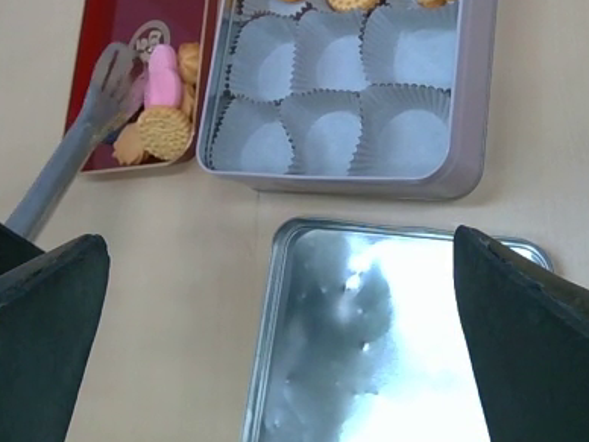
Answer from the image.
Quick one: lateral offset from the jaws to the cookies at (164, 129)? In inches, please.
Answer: 3.9 left
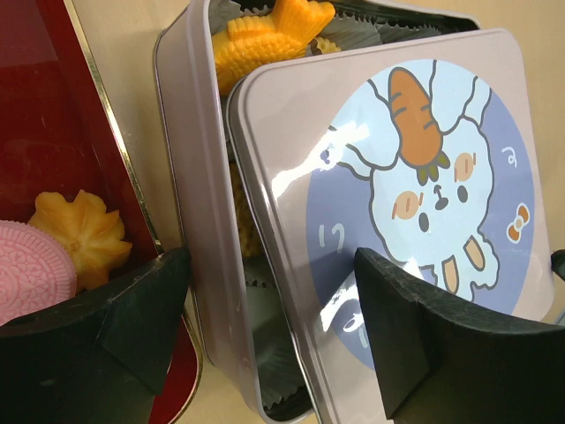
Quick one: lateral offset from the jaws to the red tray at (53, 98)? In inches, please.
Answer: 3.3 left
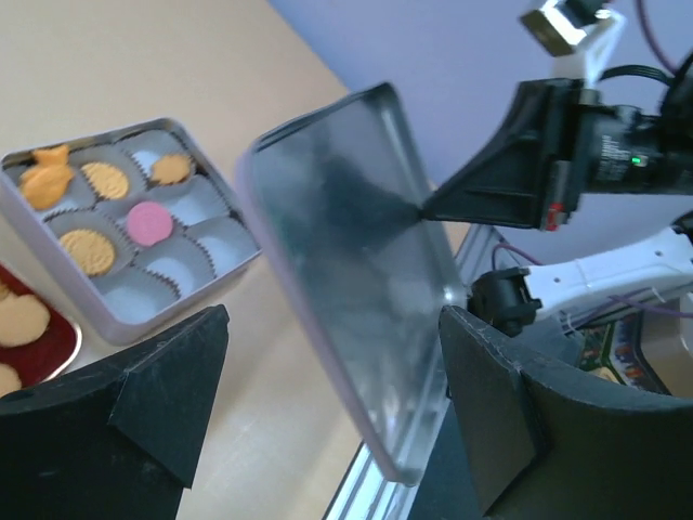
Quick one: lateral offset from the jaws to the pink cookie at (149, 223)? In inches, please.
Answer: 7.6 left
